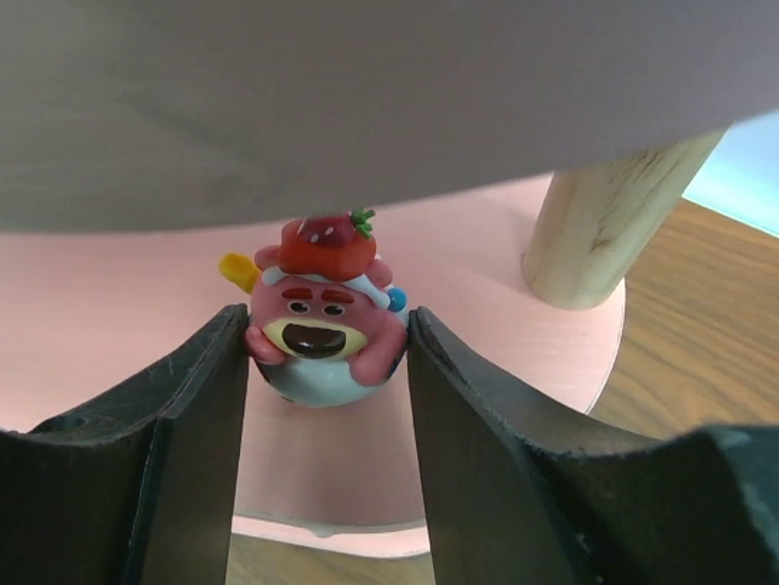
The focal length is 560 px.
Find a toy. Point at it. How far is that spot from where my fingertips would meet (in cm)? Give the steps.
Where the fingertips would meet: at (327, 318), depth ≈ 14.9 cm
Toy: at (326, 335), depth ≈ 11.6 cm
Forward = object depth - fingertip depth = 11.6 - 14.9 = -3.3 cm
Right of the fingertips ≈ 0.0 cm
Down from the fingertips ≈ 0.0 cm
Straight-line distance = sqrt(forward^2 + right^2 + down^2) = sqrt((-3.3)^2 + 0.0^2 + 0.0^2) = 3.3 cm
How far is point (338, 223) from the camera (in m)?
0.113
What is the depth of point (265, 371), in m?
0.131
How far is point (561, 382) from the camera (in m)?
0.169
